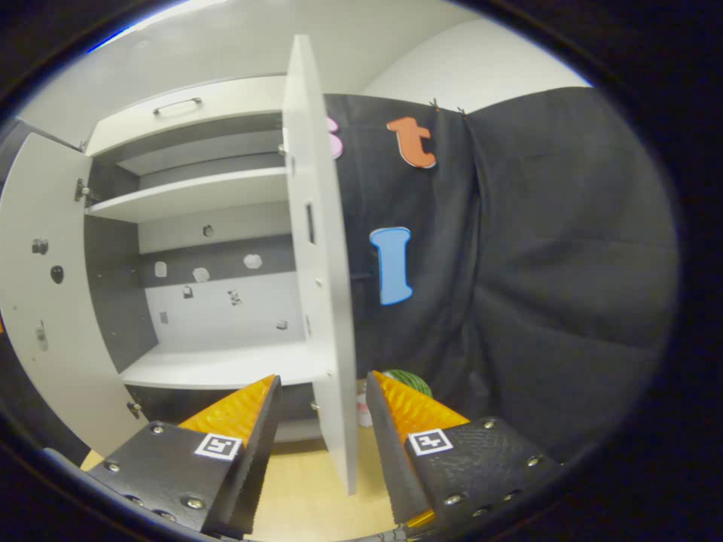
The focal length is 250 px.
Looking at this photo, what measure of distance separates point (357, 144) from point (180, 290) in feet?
2.443

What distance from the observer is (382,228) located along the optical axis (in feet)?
2.492

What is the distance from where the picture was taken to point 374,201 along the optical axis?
74.1 centimetres

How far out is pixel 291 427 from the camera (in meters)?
0.543

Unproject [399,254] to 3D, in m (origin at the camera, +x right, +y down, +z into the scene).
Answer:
(0.126, -0.060, 0.783)

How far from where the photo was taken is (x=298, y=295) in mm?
601

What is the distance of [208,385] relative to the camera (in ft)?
1.179

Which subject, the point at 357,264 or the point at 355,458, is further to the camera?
the point at 357,264

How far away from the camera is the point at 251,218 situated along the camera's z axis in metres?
0.537

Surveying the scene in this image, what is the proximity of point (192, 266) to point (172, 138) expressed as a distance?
36.4cm

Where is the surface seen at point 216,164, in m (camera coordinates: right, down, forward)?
(-0.356, -0.318, 0.479)

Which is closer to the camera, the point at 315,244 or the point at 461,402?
the point at 315,244

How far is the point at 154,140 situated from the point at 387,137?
71.7 centimetres

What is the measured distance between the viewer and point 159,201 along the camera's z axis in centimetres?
31.5

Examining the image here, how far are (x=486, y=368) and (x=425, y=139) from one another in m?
1.008

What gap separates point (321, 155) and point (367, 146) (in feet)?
2.259

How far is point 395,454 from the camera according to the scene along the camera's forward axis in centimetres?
6.4

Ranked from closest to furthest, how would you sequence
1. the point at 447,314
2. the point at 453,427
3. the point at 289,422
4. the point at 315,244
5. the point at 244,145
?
the point at 453,427, the point at 315,244, the point at 244,145, the point at 289,422, the point at 447,314

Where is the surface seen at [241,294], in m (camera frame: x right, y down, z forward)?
(-0.300, 0.068, 0.550)

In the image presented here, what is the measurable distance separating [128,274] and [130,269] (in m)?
0.018

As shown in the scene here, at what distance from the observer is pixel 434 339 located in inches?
34.26

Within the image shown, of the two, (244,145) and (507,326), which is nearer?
(244,145)

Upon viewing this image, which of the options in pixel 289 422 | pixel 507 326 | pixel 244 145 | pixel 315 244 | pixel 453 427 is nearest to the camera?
pixel 453 427
